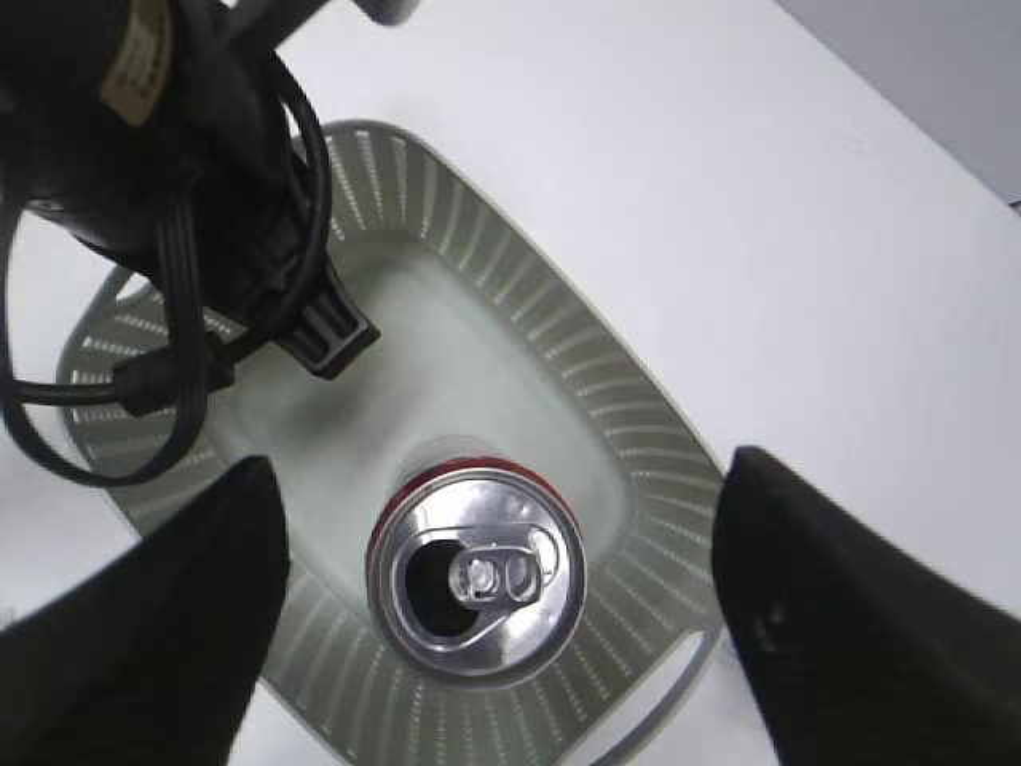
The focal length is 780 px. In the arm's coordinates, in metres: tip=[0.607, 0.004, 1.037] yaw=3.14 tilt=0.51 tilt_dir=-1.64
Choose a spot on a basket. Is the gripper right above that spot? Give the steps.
Basket: pixel (527, 342)
Spot straight below the gripper: (475, 453)
Error right in the image ~ 0.024 m
Error up in the image ~ 0.051 m
Image right, in the arm's axes = (cos(yaw), sin(yaw)) = (cos(3.14), sin(3.14)) = (-1.000, 0.002)
Image up, in the arm's axes = (-sin(yaw), cos(yaw)) = (-0.002, -1.000)
Move = error right * image right + error up * image up = 0.024 * (-1.000, 0.002) + 0.051 * (-0.002, -1.000) = (-0.024, -0.051) m
New position = tip + move = (0.607, 0.004) + (-0.024, -0.051) = (0.583, -0.047) m
Length of the move = sqrt((-0.024)**2 + (-0.051)**2) = 0.056 m
Lined up (within 0.02 m)? 0.056 >= 0.02, so no
